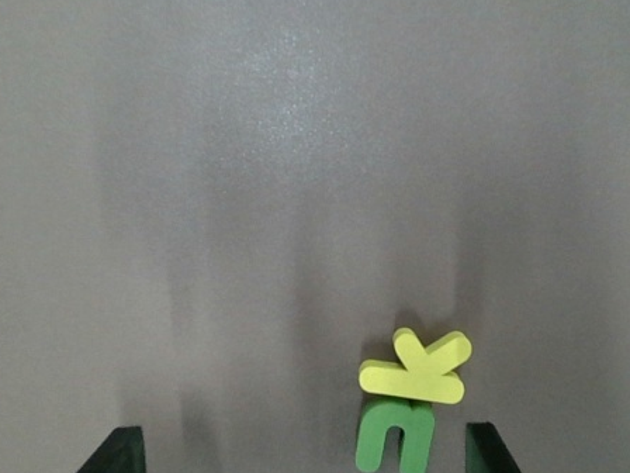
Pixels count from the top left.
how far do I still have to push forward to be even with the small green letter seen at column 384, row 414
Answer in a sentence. Ignoring sideways offset, the small green letter seen at column 384, row 414 is ahead of the fingertips along the gripper's axis by 0.4 in.
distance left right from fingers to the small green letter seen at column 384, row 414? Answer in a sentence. Measured left/right from the fingertips, the small green letter seen at column 384, row 414 sits 1.0 in right.
